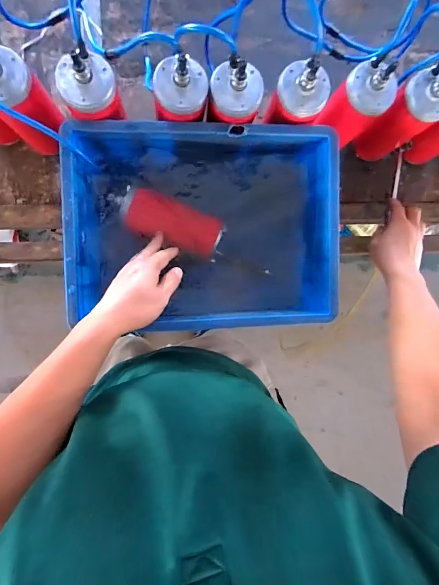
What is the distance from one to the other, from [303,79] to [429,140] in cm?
31.7

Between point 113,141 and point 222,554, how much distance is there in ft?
1.623

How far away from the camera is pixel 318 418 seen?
4.889 ft

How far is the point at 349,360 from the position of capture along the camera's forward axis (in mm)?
1366

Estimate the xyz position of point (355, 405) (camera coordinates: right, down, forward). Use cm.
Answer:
(59.3, 49.0, 139.6)

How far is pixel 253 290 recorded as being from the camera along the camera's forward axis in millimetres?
579

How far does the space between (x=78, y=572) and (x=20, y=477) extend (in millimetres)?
172

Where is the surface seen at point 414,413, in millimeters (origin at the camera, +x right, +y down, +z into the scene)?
(232, 144, 383)

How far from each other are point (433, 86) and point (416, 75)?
0.029m

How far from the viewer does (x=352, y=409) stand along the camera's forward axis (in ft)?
4.630

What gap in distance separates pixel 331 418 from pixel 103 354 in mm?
1355

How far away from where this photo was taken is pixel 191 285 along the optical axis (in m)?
0.553

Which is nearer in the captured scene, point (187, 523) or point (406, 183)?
point (187, 523)

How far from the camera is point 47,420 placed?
1.109 ft

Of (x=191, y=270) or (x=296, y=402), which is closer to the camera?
(x=191, y=270)

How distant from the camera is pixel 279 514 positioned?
22.2 cm

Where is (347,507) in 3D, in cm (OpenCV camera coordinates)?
(9.8, 16.5, 24.6)

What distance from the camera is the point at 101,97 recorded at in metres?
0.420

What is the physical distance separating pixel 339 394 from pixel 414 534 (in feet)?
4.168

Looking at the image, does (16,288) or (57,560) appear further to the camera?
(16,288)

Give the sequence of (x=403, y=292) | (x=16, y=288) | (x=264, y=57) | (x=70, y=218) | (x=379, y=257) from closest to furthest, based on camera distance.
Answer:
1. (x=70, y=218)
2. (x=403, y=292)
3. (x=379, y=257)
4. (x=264, y=57)
5. (x=16, y=288)

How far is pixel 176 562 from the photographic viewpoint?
7.61 inches

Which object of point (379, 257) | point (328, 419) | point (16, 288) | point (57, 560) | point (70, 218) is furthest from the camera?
point (328, 419)
